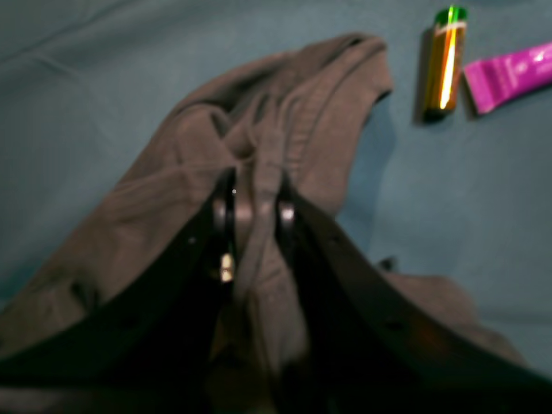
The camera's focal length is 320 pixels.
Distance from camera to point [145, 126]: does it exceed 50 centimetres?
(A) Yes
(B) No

B

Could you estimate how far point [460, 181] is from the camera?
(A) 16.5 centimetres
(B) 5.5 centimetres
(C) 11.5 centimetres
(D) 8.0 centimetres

A

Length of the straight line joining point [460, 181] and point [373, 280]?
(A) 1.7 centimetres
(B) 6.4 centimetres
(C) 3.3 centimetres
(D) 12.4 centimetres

D

